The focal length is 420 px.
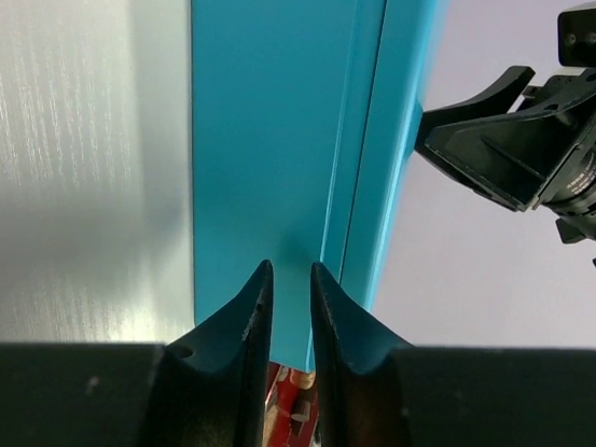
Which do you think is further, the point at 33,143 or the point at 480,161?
the point at 480,161

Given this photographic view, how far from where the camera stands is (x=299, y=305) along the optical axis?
16.6 cm

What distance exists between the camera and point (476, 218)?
2.729 ft

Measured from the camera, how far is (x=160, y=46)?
0.120 m

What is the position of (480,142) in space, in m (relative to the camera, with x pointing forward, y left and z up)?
(0.261, -0.113, 0.050)

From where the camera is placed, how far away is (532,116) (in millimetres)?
255

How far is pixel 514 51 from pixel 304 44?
727mm

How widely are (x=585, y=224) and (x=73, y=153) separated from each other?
366 mm

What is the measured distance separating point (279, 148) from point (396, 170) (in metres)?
0.038

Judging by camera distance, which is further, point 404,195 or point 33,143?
point 404,195

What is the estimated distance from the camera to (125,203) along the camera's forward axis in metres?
0.122

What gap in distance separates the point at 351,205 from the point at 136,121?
7.1 cm

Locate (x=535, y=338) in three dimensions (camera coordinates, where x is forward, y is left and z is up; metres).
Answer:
(0.884, -0.498, -0.242)

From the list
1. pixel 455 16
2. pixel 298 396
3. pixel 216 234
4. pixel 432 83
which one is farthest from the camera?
pixel 432 83

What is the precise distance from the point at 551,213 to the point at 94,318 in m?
0.845

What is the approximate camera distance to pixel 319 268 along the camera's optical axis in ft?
0.432

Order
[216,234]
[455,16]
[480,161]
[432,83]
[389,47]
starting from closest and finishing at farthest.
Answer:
[389,47] → [216,234] → [480,161] → [455,16] → [432,83]

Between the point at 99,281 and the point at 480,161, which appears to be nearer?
the point at 99,281

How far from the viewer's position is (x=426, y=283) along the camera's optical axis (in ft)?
3.036

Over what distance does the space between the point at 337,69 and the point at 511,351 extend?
103 mm

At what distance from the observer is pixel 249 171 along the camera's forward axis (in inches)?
5.73

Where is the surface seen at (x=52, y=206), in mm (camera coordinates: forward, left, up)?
(98, 57, 4)

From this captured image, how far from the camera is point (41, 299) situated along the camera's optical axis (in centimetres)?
10.1
